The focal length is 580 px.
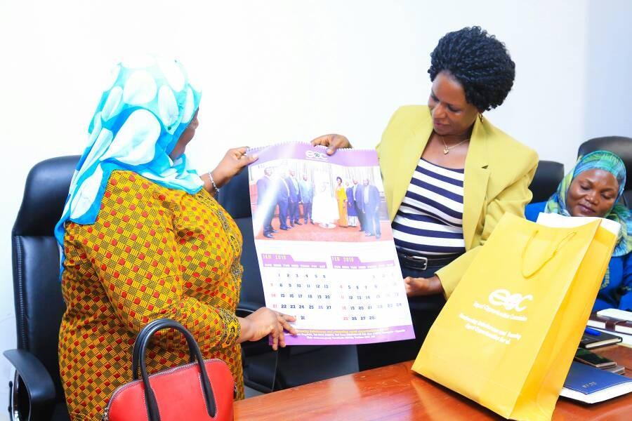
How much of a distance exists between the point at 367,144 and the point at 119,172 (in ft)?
5.23

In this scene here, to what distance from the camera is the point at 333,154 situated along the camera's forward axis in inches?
61.9

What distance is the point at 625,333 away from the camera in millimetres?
1608

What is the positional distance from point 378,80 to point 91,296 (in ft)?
5.65

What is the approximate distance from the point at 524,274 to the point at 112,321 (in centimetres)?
80

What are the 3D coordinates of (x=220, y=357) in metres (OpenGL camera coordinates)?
(-0.20, -0.31, -1.23)

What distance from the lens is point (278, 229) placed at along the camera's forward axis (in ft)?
4.64

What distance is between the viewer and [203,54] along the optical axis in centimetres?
212

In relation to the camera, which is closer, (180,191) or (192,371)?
(192,371)

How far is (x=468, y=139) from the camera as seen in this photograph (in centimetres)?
163

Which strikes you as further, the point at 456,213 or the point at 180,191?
the point at 456,213

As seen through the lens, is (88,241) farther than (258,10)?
No

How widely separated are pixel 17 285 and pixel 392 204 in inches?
40.4

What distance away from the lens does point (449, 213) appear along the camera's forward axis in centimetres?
153

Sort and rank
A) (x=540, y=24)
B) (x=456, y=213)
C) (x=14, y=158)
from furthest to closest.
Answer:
(x=540, y=24)
(x=14, y=158)
(x=456, y=213)

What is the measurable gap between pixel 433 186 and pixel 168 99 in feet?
2.47

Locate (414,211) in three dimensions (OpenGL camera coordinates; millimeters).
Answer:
(265, -3, -1569)

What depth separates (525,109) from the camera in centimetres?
295

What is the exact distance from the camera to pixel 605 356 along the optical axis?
1436 mm

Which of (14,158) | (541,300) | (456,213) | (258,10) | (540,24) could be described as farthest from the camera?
(540,24)

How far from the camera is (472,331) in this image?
3.80 feet

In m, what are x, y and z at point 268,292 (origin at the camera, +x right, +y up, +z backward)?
(-0.11, -0.19, -1.33)

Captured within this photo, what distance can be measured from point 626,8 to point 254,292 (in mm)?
2557
